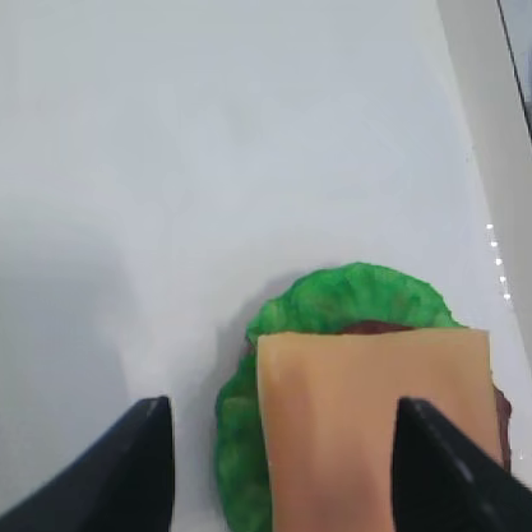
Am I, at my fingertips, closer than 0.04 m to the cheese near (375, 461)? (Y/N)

N

